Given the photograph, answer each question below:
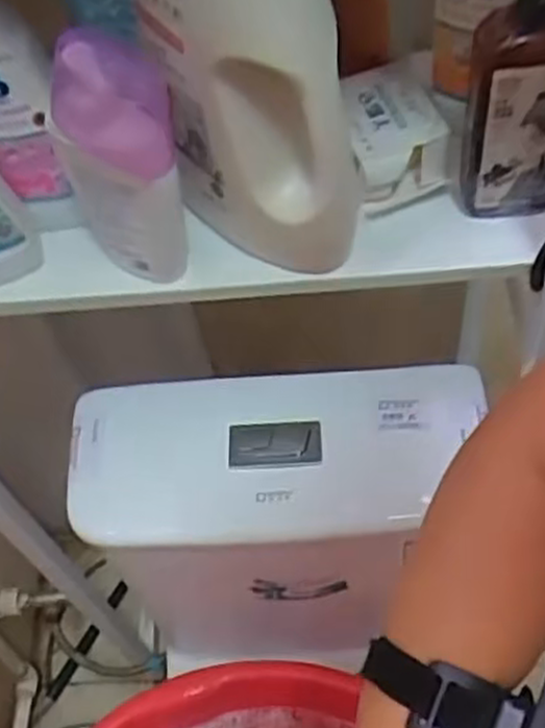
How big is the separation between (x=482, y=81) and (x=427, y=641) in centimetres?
35.7

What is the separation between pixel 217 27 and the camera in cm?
54.2

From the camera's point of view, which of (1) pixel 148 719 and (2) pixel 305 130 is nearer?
(2) pixel 305 130

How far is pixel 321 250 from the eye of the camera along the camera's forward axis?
61.7 cm

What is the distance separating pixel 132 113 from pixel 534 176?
0.924ft

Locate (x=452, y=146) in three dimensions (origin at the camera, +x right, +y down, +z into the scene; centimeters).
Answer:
(14.7, -17.0, 70.7)

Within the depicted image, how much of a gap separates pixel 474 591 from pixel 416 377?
0.452m

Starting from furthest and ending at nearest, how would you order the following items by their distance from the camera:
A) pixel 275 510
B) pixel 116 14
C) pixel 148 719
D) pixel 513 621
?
pixel 148 719 → pixel 275 510 → pixel 116 14 → pixel 513 621

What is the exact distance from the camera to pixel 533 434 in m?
0.361

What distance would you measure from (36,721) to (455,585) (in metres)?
1.263

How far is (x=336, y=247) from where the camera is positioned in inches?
24.17

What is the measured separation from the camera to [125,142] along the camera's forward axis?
0.541 metres

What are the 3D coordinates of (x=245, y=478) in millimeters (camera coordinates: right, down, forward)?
(-24, 106, 751)

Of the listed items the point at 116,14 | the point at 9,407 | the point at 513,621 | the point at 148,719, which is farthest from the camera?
the point at 9,407

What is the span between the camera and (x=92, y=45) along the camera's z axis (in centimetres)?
50.3

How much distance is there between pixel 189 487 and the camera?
2.445 feet

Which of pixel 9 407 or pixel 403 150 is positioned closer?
pixel 403 150

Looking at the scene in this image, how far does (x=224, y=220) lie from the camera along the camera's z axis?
2.104ft

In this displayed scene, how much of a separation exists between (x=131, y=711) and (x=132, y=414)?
0.986 ft

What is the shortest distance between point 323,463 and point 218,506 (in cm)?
10.4

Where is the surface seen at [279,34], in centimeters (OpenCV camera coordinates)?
(0.7, -20.2, 57.3)

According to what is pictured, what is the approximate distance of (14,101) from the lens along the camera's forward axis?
23.23 inches

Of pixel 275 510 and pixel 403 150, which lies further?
pixel 275 510
